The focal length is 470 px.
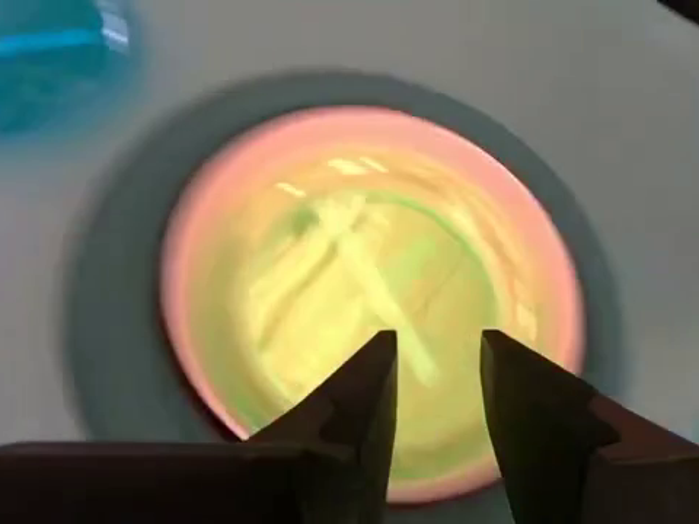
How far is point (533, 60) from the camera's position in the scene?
1.145 ft

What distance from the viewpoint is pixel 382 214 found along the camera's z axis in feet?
0.797

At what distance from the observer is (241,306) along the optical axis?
0.204m

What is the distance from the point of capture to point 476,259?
9.37 inches

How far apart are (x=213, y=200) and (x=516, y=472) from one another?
0.568 feet

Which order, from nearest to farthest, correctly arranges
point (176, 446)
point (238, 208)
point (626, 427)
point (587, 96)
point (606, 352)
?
point (176, 446)
point (626, 427)
point (238, 208)
point (606, 352)
point (587, 96)

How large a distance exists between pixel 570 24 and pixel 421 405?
0.351 metres

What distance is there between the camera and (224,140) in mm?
229

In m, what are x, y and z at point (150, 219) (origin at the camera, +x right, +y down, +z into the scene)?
(-0.084, -0.018, 0.208)

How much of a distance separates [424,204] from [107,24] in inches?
8.54

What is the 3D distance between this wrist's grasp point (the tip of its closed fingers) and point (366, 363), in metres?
0.028

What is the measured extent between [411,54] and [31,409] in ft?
0.970

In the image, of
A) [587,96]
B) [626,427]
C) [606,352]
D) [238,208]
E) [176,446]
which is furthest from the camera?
[587,96]

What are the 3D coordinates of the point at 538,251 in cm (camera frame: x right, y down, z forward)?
(9.5, -0.6, 23.0)

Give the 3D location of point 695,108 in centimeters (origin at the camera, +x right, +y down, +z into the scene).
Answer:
(28.4, -12.7, 36.0)

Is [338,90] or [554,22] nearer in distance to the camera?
[338,90]

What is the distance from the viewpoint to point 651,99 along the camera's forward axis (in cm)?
35.5

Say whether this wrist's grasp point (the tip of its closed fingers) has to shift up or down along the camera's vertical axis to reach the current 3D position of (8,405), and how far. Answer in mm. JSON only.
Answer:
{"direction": "down", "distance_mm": 37}

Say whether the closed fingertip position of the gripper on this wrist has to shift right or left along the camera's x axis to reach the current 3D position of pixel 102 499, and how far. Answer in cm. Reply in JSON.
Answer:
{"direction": "left", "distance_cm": 4.0}

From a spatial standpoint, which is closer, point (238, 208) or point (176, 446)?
point (176, 446)

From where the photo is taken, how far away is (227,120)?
0.231 meters

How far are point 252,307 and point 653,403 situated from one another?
21.9 centimetres

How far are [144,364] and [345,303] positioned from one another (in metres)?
0.086

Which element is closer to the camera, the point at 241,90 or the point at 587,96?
the point at 241,90

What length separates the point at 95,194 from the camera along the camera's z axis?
0.806 ft

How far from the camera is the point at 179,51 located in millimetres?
295

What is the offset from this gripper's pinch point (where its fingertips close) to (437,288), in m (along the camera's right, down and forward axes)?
(0.024, -0.007, 0.124)
